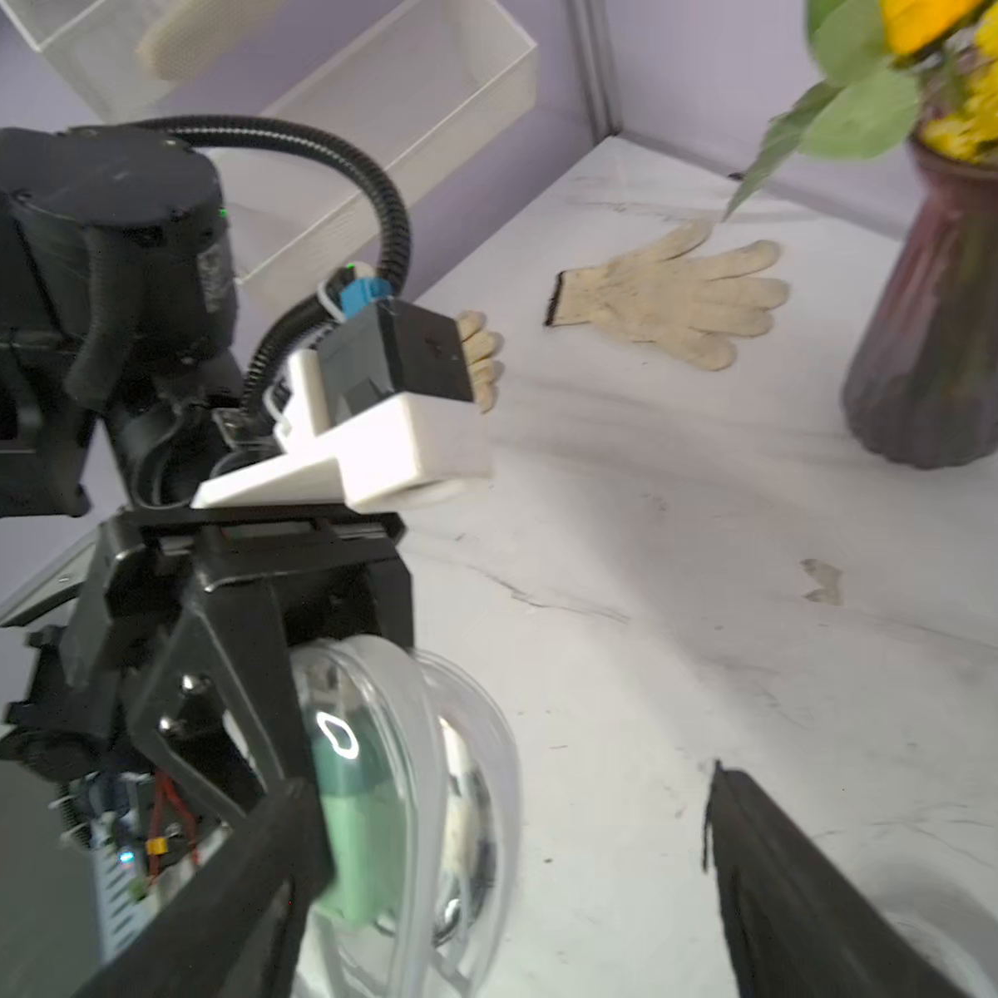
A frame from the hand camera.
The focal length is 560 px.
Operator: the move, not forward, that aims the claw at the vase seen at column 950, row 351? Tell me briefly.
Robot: I'd say 25.4 centimetres to the right and 0.9 centimetres up.
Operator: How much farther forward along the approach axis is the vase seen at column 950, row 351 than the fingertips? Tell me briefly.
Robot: Looks like 26.1 centimetres.
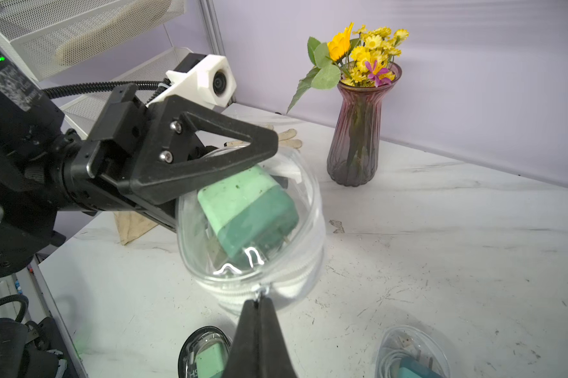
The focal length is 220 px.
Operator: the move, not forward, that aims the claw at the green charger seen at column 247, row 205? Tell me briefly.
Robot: I'd say 0.5 centimetres to the left and 3.2 centimetres up.
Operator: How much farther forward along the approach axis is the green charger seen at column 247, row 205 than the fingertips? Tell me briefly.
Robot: Looks like 3.2 centimetres.
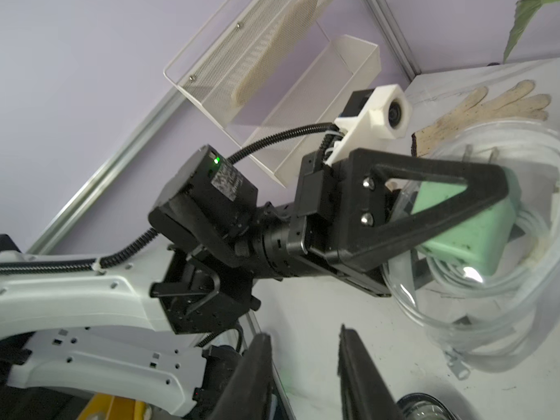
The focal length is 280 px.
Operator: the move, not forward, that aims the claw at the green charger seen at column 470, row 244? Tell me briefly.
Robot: I'd say 7.4 centimetres to the right and 1.1 centimetres up.
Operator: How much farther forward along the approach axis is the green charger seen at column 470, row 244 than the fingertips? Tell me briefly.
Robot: Looks like 3.9 centimetres.
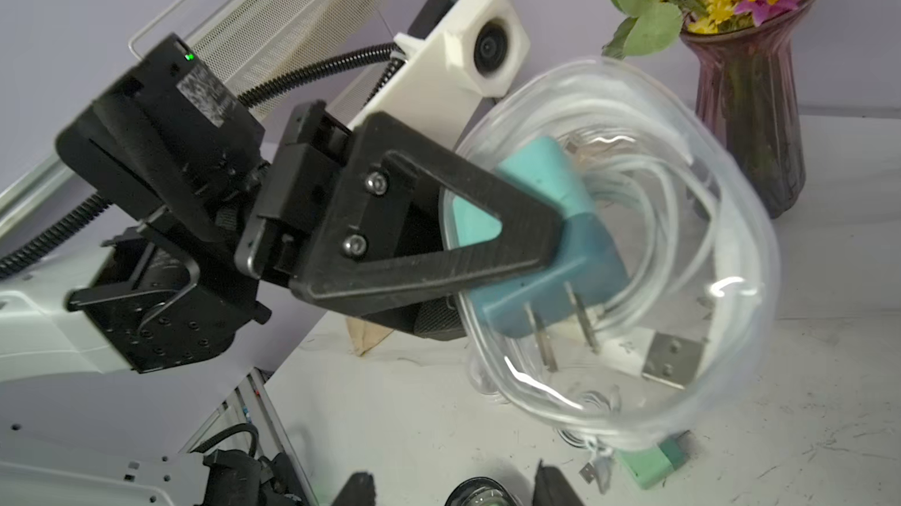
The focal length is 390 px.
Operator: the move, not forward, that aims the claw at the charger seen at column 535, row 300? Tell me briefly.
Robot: I'd say 2.3 centimetres to the right and 3.4 centimetres up.
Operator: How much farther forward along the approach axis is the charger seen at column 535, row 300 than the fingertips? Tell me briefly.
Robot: Looks like 2.9 centimetres.
